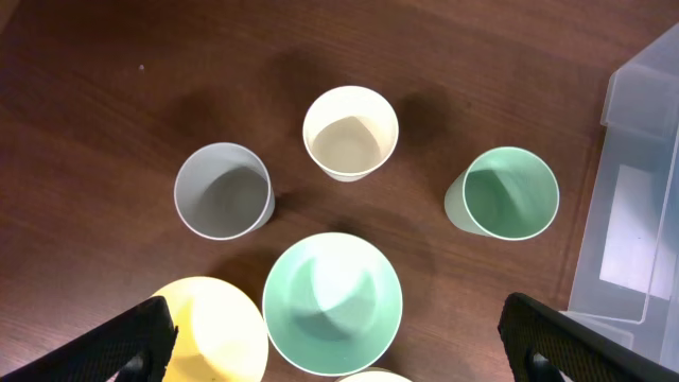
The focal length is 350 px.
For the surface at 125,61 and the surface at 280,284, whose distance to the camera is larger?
surface at 125,61

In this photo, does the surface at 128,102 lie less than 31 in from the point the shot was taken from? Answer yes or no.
yes

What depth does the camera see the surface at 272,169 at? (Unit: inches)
14

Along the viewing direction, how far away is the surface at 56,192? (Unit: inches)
14

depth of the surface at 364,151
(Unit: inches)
14

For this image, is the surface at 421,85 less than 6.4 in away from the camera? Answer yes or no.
no

